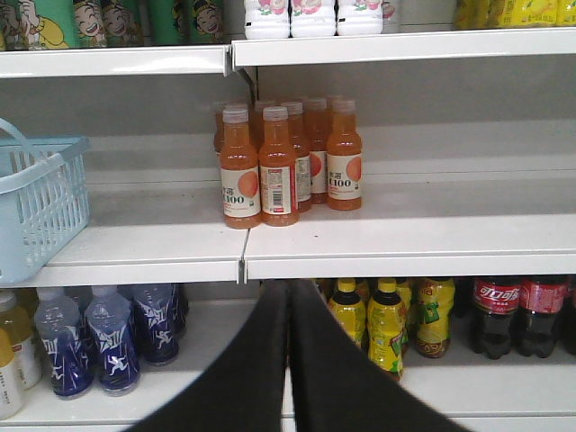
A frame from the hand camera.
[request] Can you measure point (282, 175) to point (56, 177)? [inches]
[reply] 13.4 in
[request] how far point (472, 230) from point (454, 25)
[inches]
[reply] 15.7 in
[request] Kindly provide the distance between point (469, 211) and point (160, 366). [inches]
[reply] 25.7 in
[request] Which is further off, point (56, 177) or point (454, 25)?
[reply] point (454, 25)
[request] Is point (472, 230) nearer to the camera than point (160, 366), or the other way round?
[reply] point (472, 230)
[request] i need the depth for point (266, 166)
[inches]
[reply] 28.6 in
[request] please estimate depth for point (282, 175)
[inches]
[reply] 28.6 in
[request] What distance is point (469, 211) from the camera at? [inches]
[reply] 31.1 in
